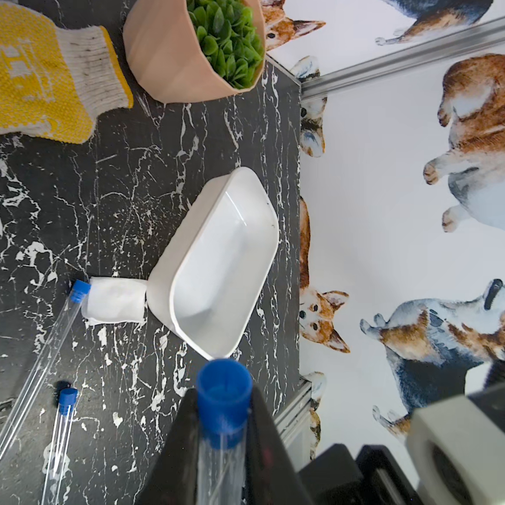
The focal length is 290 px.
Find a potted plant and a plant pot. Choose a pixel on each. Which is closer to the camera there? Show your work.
Potted plant: at (178, 43), depth ≈ 27.3 cm
Plant pot: at (173, 70), depth ≈ 30.2 cm
Depths: 27.3 < 30.2
Closer: potted plant
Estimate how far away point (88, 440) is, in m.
0.32
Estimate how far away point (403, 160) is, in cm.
65.7
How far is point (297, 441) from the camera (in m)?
0.74
